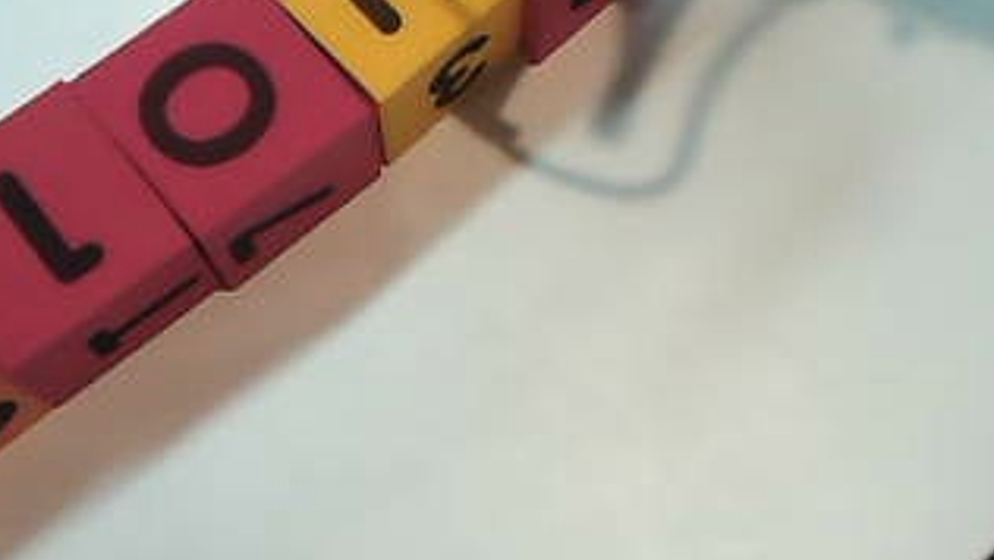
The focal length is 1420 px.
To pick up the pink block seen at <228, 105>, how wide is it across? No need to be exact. 0.05 m.
